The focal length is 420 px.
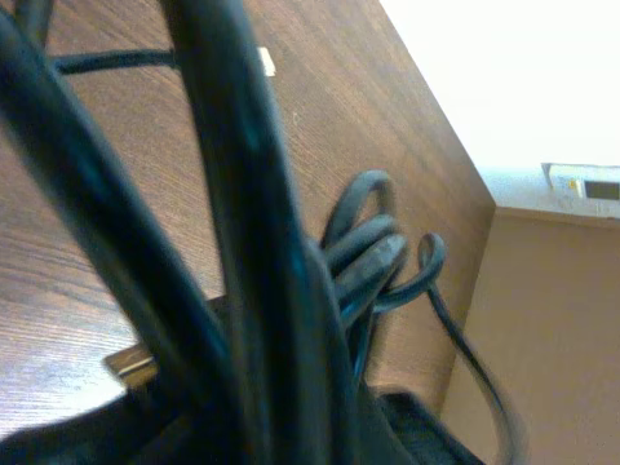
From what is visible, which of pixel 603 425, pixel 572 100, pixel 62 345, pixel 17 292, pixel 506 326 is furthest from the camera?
pixel 506 326

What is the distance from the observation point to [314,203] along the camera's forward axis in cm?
46.1

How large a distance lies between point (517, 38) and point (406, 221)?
0.914ft

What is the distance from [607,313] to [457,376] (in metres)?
0.327

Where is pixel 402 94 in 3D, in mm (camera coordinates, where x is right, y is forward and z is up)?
(127, 570, 189)

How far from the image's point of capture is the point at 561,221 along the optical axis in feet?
2.957

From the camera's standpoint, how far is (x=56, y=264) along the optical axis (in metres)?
0.273

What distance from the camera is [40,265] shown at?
0.267m

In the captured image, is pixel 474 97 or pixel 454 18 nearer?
pixel 454 18

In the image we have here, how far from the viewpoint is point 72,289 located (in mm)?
284

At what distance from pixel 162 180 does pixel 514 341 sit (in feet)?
2.702

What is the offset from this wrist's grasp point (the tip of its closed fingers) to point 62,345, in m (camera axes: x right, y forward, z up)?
(-0.168, 0.189, -0.042)

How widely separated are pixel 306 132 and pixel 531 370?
0.721 metres

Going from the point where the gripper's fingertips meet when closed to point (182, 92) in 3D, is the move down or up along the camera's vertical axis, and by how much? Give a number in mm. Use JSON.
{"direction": "up", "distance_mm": 140}

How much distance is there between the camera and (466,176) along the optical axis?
799mm

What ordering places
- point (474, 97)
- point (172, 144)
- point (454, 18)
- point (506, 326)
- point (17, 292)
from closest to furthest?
point (17, 292), point (172, 144), point (454, 18), point (474, 97), point (506, 326)

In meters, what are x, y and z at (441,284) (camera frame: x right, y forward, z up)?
(0.249, 0.784, -0.099)

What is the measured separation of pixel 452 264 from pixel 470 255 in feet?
0.331

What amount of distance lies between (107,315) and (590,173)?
0.755 meters

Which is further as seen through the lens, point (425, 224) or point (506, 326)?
point (506, 326)

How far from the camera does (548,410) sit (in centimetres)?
79.6

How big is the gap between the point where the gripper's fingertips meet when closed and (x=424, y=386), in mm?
781

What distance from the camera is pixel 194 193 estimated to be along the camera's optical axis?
0.344 m

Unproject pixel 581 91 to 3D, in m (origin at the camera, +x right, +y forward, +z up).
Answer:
(0.348, 0.518, 0.181)

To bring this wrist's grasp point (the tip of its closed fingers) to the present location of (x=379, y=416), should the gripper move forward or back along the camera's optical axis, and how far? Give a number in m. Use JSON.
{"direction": "back", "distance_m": 0.028}

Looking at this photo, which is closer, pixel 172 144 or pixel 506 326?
pixel 172 144

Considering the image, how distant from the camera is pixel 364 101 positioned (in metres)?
0.505
